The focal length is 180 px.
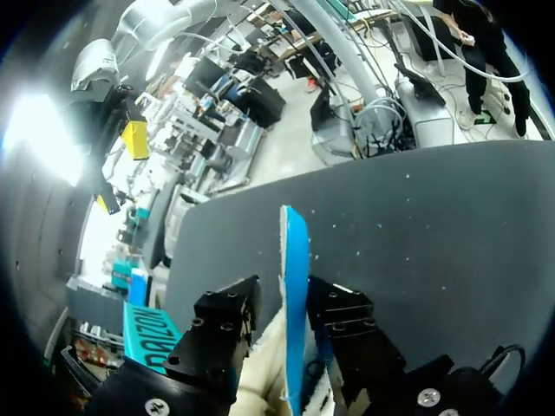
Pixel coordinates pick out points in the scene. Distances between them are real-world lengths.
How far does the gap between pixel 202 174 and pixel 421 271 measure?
10.889 feet

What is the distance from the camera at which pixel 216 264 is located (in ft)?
1.112

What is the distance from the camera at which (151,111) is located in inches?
51.72

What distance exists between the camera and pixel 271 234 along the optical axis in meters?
0.266

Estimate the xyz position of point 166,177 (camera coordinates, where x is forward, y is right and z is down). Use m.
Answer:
(4.290, -3.335, -1.056)

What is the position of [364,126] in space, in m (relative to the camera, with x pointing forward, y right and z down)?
(0.791, 0.399, -0.445)

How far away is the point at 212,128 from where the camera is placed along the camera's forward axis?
1.897 m

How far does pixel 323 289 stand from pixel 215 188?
7.698ft

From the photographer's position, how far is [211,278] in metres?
0.335

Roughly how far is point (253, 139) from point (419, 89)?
1721 mm

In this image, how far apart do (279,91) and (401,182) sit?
3032 millimetres

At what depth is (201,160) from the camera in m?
2.896

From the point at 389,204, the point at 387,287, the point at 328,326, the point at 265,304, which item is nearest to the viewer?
the point at 328,326

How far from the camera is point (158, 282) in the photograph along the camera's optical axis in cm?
97.1

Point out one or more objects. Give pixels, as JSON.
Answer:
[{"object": "blue insole", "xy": [294, 251]}]

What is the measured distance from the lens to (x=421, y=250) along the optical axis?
0.131 metres

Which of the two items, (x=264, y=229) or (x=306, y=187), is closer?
(x=306, y=187)

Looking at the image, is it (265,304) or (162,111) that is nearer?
(265,304)
